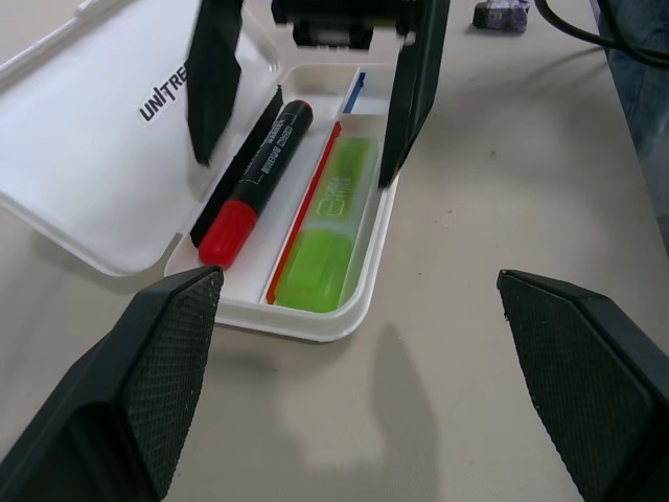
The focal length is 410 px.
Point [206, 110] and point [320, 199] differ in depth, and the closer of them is point [206, 110].
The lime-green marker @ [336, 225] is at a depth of 186 millimetres.
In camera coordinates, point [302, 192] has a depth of 220 millimetres.
